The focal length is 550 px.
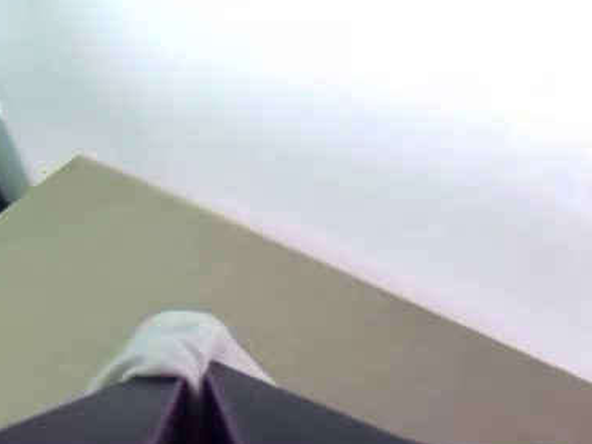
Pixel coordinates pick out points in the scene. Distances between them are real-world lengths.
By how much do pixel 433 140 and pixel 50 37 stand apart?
544mm

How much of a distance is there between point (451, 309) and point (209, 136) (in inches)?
11.64

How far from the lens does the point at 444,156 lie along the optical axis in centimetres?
38.1

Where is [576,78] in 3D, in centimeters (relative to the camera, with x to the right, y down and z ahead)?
(16.4, -8.1, 27.8)

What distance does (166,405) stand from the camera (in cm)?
7.2

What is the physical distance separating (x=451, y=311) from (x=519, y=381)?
106 mm

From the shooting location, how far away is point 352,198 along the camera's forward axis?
47.4cm

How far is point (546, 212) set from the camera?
1.138 ft

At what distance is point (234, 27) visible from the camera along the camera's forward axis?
0.434 meters

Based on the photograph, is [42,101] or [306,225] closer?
[306,225]

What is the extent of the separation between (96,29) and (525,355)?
549 millimetres

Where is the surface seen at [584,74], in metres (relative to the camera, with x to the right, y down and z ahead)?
(0.168, -0.082, 0.273)

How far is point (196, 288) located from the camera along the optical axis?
0.524m

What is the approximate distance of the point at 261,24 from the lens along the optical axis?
0.414 m

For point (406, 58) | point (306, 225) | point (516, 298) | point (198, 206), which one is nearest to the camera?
point (406, 58)

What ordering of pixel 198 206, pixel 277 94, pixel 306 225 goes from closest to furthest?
pixel 277 94 → pixel 306 225 → pixel 198 206

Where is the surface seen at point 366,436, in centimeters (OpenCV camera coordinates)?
(0.9, 2.4, 5.9)

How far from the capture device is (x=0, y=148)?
4.040 ft

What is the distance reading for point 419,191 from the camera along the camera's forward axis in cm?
41.8

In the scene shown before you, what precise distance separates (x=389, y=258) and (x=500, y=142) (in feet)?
0.573

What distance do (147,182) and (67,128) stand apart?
0.222 meters

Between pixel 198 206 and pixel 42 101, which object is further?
pixel 42 101

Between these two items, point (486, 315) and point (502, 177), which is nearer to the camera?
point (502, 177)
